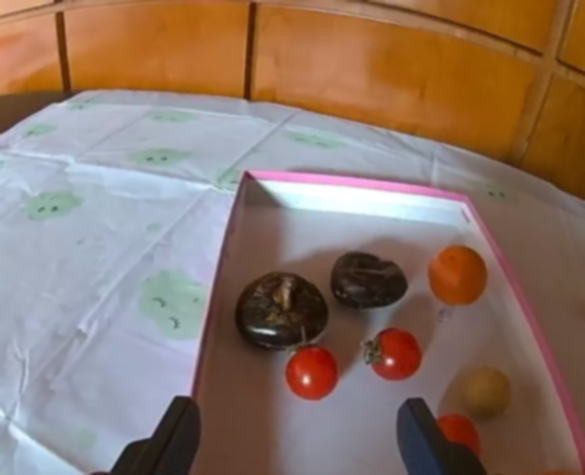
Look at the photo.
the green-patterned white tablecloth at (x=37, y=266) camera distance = 25 cm.
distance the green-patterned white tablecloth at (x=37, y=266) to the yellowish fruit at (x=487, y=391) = 30 cm.
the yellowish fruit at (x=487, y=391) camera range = 18 cm.
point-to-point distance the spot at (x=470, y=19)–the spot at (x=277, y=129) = 28 cm.
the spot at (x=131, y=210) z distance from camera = 31 cm.
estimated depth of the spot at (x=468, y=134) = 49 cm.
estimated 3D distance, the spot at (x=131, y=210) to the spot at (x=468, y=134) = 42 cm.
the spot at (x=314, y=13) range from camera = 47 cm.
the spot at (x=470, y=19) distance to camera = 41 cm.
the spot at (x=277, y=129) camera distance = 45 cm.
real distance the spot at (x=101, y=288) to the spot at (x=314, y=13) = 42 cm.
